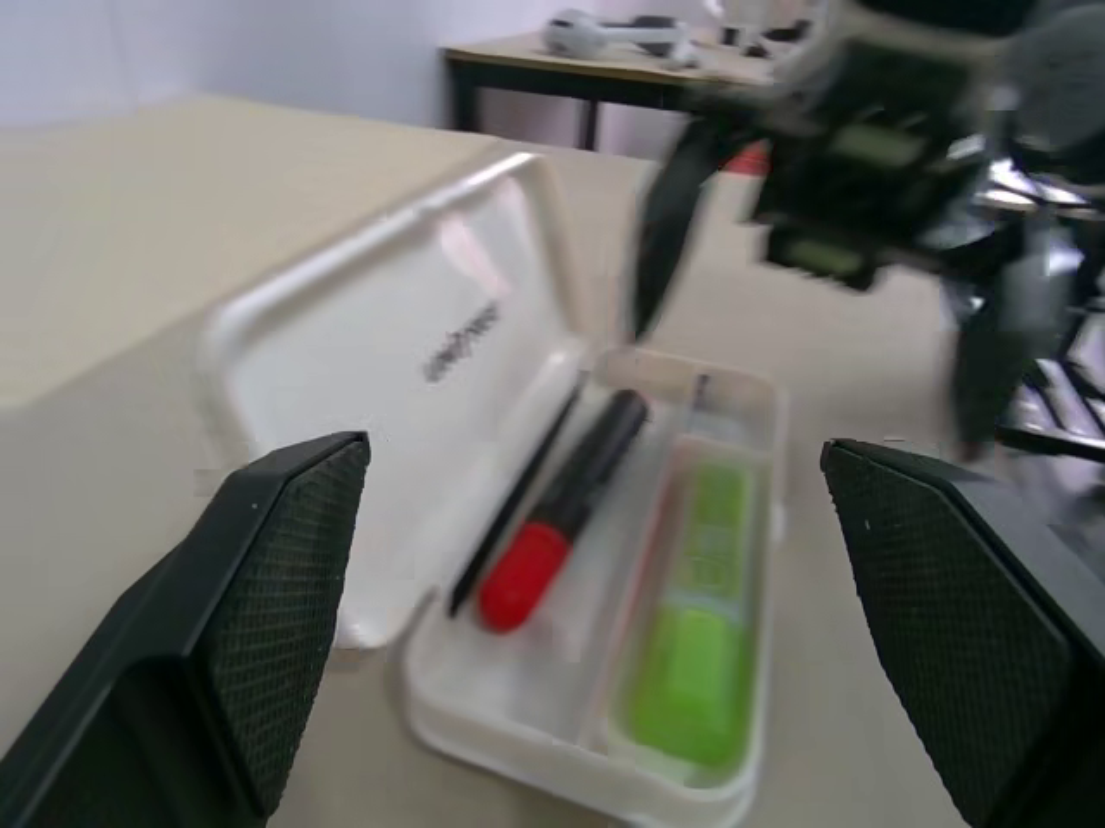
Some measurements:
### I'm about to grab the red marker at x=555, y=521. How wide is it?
1.8 cm.

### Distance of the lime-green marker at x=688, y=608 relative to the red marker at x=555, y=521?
5.0 cm.

